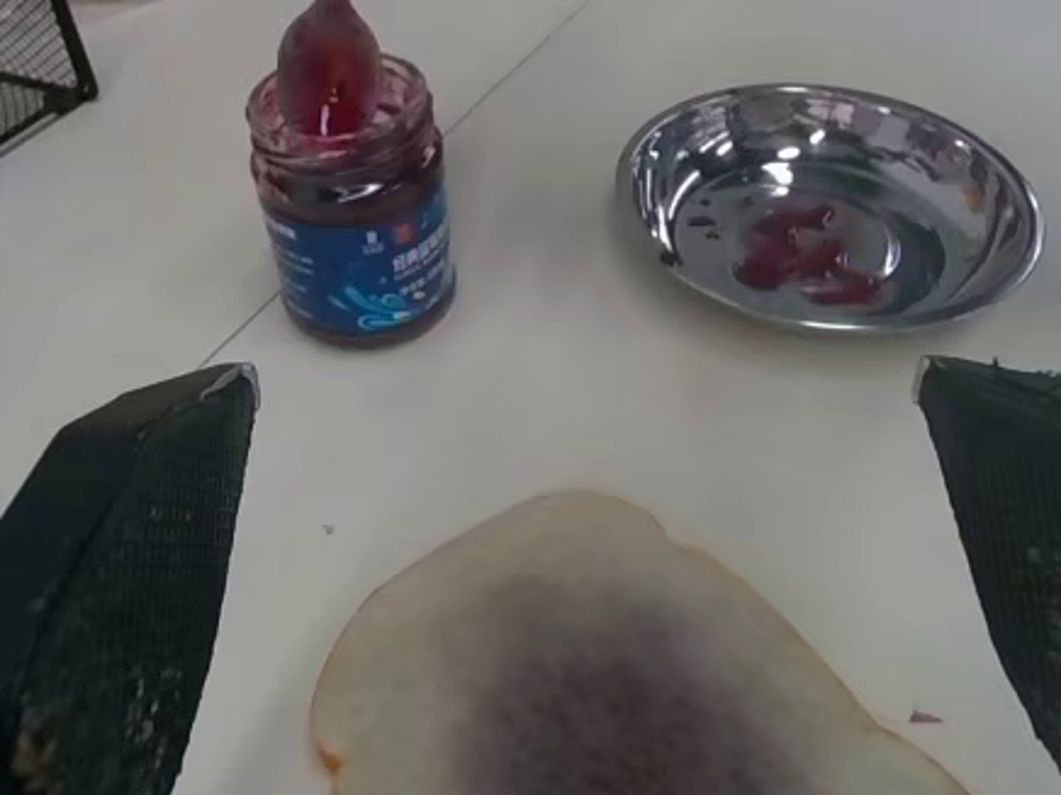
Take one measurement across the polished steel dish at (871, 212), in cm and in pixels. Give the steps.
Physical size ≈ 13.7 cm
Edges: (618, 192), (1040, 227)
Apparent size = √((1040 - 618)² + (227 - 192)²) = 423 px
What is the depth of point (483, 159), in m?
0.392
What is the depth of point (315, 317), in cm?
30.3
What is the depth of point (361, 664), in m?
0.218
